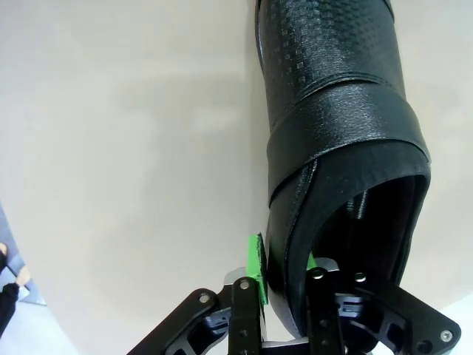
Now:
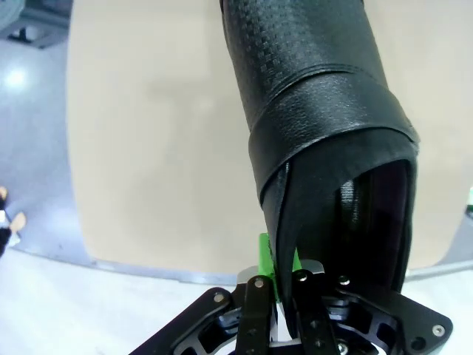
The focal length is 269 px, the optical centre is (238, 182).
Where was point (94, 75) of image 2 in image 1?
[18, 180]
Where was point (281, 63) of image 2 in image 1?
moved
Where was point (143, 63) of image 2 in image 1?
[73, 155]
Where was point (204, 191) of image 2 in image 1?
hidden
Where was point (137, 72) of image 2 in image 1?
[68, 170]
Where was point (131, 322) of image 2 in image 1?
out of view
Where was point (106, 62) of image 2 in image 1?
[27, 160]
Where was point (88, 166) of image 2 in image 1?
[52, 287]
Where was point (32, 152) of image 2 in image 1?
hidden
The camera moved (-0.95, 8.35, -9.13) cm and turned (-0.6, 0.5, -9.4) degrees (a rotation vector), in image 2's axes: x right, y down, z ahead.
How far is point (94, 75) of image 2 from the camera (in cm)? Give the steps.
Match in image 1: (18, 180)
Lens distortion: too large to triangulate
Depth by eye ≈ 24.3 cm
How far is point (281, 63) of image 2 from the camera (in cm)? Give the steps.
Match in image 1: it moved, so can't triangulate
Depth by eye ≈ 10.1 cm
